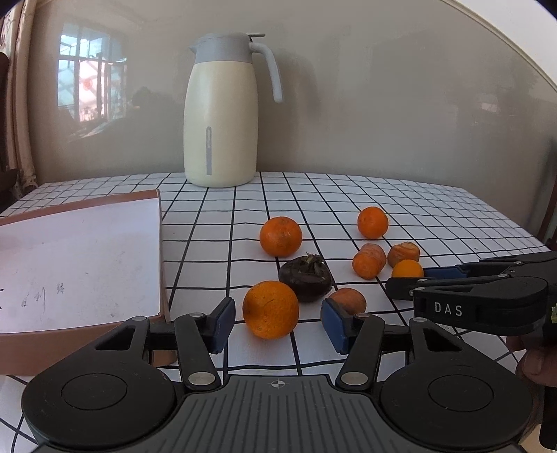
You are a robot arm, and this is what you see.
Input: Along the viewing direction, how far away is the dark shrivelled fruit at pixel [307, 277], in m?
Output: 0.202
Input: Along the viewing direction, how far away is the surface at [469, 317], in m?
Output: 0.102
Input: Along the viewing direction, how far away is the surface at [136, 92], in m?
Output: 0.440
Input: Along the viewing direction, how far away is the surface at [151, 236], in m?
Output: 0.276
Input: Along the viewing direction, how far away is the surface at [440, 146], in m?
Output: 0.571
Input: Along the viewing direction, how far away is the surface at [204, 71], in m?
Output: 0.341
